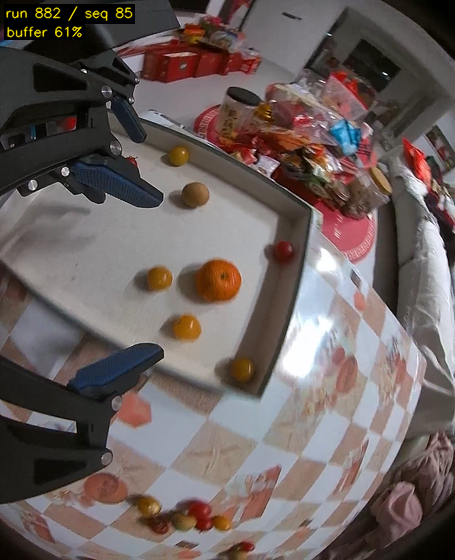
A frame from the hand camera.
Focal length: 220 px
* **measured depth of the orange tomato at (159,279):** 160 millimeters
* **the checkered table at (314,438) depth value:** 174 millimeters
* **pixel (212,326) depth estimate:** 183 millimeters
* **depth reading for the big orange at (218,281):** 164 millimeters
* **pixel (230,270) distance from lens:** 169 millimeters
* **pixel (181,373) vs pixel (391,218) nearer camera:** Pixel (181,373)
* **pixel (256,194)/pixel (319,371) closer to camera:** Pixel (319,371)
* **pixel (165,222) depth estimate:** 196 millimeters
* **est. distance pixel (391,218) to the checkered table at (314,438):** 2089 millimeters
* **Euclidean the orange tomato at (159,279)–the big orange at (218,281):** 45 millimeters
